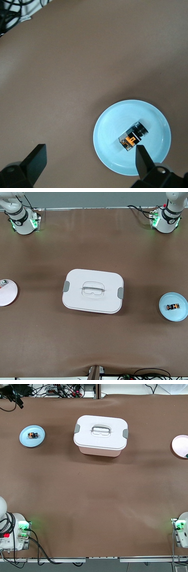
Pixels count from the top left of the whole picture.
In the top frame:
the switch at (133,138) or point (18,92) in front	switch at (133,138)
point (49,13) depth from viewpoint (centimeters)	38.2
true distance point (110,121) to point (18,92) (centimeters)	24.6
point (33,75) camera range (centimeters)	39.1
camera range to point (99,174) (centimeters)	38.5
